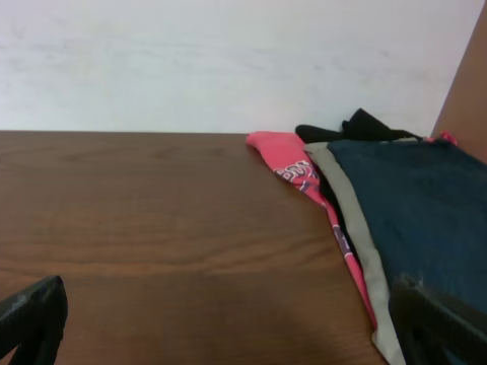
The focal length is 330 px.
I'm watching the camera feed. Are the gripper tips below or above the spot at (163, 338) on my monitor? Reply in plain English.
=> In the photo, the gripper tips are above the spot at (163, 338).
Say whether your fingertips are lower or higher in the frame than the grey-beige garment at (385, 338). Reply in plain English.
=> In the frame, the fingertips appear higher than the grey-beige garment at (385, 338).
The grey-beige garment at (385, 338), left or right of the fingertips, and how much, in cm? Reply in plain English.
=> The left/right displacement of the grey-beige garment at (385, 338) relative to the tool tip is 12.4 centimeters right.
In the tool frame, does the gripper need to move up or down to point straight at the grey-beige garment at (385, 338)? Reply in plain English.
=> To aim directly at the grey-beige garment at (385, 338), the end effector must shift, in its own frame, down.
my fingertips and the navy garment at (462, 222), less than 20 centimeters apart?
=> no
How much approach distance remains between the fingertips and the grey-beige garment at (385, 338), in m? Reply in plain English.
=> To be level with the grey-beige garment at (385, 338), the gripper must still advance 0.110 meters.
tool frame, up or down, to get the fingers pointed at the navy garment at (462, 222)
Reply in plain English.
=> For pointing at the navy garment at (462, 222), the required vertical shift in the tool frame is down.
